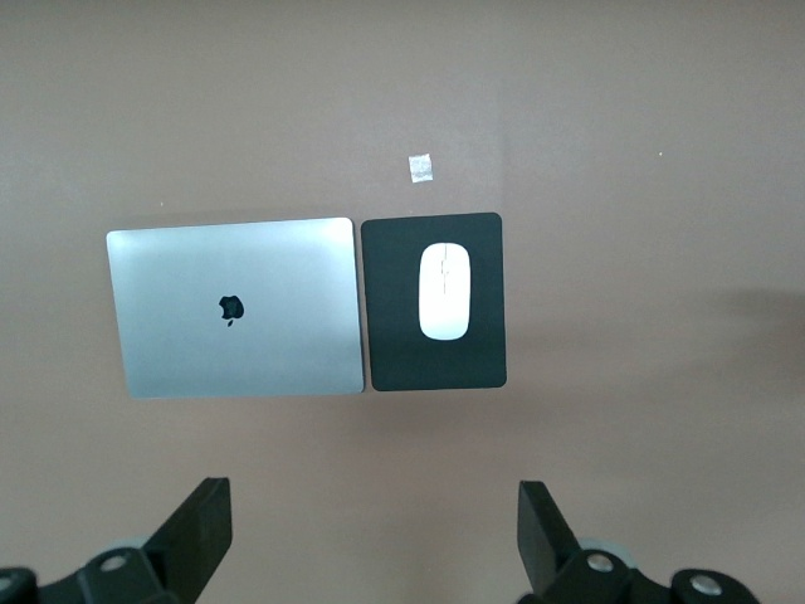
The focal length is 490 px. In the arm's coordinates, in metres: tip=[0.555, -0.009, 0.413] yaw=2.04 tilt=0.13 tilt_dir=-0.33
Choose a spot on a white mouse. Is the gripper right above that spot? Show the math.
White mouse: pixel (443, 290)
Spot straight below the gripper: (429, 298)
Gap right in the image ≈ 0.016 m
Gap up in the image ≈ 0.010 m
Image right, in the arm's axes = (cos(yaw), sin(yaw)) = (cos(2.04), sin(2.04)) = (-0.452, 0.892)
Image up, in the arm's axes = (-sin(yaw), cos(yaw)) = (-0.892, -0.452)
Move = gap right * image right + gap up * image up = 0.016 * (-0.452, 0.892) + 0.010 * (-0.892, -0.452) = (-0.016, 0.010) m
New position = tip + move = (0.555, -0.009) + (-0.016, 0.010) = (0.539, 0.001) m
Distance to move = sqrt((-0.016)^2 + 0.010^2) = 0.019 m
Lined up (within 0.02 m)? 0.019 < 0.02, so yes
